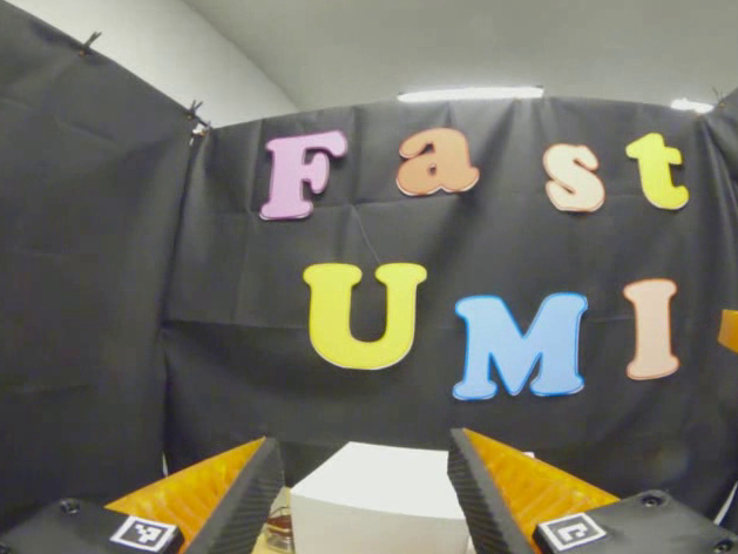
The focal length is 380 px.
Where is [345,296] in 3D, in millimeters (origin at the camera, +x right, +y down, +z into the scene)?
(-68, 64, 1085)

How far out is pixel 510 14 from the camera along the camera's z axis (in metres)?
1.728

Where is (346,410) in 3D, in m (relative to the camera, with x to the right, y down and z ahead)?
(-0.063, 0.437, 1.020)

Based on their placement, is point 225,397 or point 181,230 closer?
point 225,397

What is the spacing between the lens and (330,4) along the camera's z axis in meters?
1.814

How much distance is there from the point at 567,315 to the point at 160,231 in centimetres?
135.5

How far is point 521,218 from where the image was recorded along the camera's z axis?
1059 mm

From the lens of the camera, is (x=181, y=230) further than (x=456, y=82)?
No

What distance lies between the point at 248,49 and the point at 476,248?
8.365ft

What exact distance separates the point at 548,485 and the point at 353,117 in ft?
4.509

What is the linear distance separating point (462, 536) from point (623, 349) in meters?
0.772

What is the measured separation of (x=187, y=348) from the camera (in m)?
1.113

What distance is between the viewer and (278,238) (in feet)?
3.850

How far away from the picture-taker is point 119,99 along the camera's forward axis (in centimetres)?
94.0

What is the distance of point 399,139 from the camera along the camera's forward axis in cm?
118.9

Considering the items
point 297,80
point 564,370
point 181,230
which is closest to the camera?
point 564,370

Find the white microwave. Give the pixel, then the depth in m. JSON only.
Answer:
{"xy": [379, 527], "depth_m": 0.510}

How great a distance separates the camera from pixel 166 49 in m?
1.579
